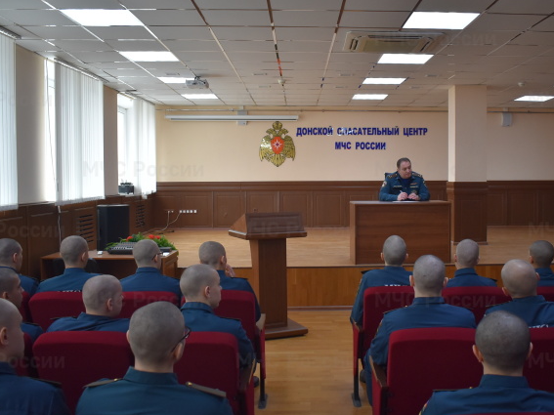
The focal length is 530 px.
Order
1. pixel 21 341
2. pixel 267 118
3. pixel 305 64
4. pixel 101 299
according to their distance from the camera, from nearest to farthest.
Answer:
pixel 21 341 → pixel 101 299 → pixel 305 64 → pixel 267 118

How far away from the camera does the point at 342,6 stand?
18.8 feet

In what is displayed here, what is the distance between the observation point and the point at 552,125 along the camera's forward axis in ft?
46.0

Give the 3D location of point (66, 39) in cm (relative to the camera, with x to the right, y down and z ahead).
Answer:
(-280, -226, 731)

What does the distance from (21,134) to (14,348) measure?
6.28m

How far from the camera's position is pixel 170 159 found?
14424mm

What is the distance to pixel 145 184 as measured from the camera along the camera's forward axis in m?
13.4

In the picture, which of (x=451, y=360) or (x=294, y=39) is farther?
(x=294, y=39)

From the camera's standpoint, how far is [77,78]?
30.7 ft

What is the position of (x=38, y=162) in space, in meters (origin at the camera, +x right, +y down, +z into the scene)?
(-3.50, -0.67, 8.12)

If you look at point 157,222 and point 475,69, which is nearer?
point 475,69

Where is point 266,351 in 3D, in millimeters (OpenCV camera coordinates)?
(-100, 1414, 5268)

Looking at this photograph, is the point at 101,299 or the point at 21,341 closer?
the point at 21,341

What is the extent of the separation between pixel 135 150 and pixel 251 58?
5.64 metres

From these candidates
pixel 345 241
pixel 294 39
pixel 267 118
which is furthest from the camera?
pixel 267 118

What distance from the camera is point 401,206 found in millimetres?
7713

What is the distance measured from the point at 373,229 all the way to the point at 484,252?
2637 mm

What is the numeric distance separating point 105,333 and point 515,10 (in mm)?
5457

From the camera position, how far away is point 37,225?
7.88 m

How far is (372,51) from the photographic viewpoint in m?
7.38

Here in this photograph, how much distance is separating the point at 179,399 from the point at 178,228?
498 inches

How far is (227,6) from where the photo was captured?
230 inches

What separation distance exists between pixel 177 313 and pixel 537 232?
40.0ft
